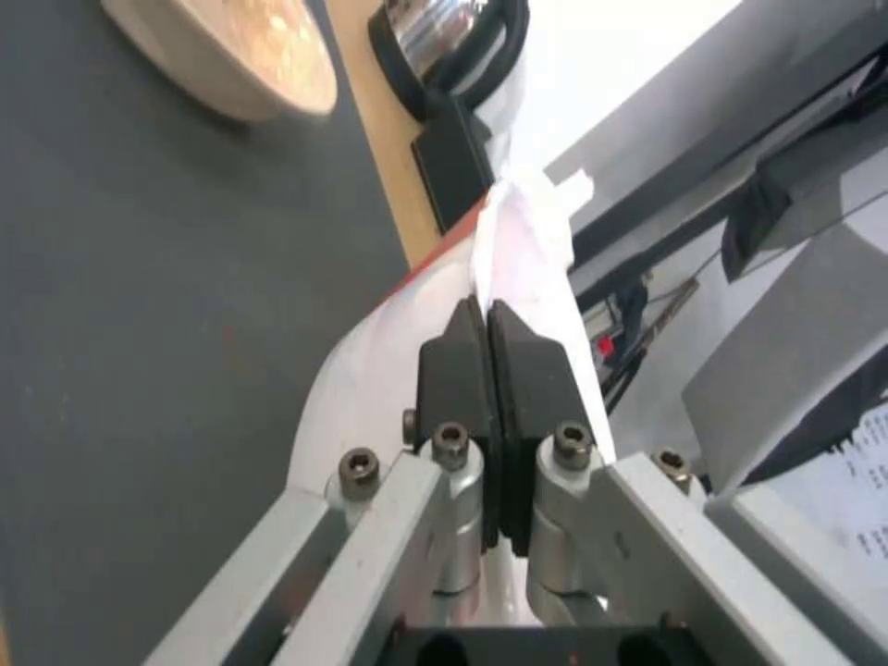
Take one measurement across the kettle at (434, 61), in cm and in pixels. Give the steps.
Actual size ≈ 22.1 cm
Edges: (378, 61), (516, 61)
Size in the image = 516 − 378 = 138 px
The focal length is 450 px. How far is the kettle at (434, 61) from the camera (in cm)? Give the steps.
Distance from the camera = focal length × actual size / size in the image = 450 × 22.1 / 138 = 72.1 cm
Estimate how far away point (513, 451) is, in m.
0.095
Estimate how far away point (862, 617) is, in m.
0.058
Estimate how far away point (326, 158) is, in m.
0.484
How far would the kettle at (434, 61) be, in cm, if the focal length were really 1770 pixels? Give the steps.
Distance from the camera = focal length × actual size / size in the image = 1770 × 22.1 / 138 = 283.5 cm
